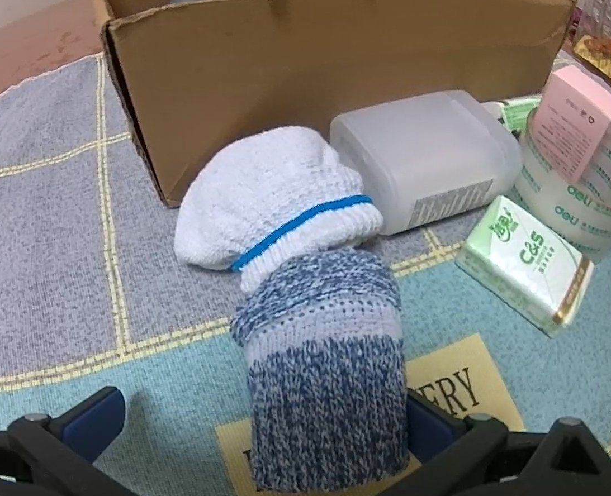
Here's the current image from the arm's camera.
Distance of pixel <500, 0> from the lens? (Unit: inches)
7.1 in
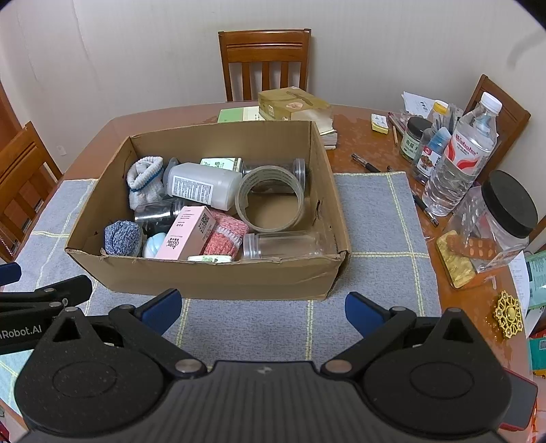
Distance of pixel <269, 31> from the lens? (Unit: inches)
31.1 in
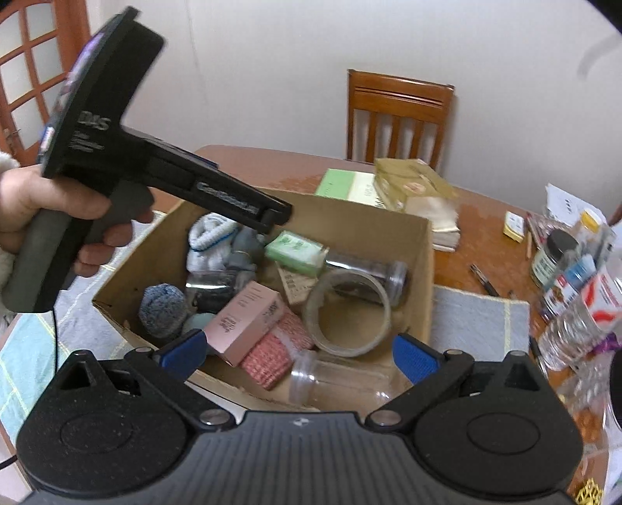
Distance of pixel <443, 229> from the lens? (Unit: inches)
15.0 in
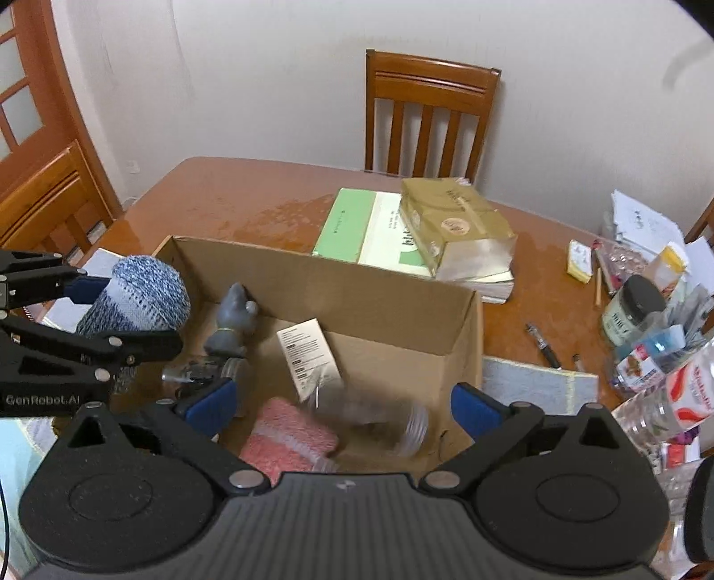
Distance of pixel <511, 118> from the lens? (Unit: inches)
31.0 in
